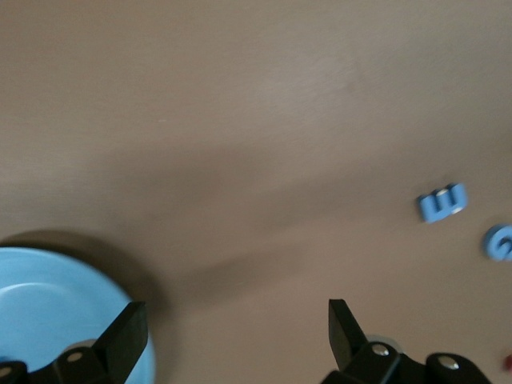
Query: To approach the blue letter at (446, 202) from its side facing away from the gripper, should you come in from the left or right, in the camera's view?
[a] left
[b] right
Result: [b]
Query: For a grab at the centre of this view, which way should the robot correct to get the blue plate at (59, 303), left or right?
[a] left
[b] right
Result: [a]
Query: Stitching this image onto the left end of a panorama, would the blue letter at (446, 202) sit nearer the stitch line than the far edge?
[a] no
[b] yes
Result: [b]
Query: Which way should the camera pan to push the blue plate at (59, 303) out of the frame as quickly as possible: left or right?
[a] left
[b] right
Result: [b]
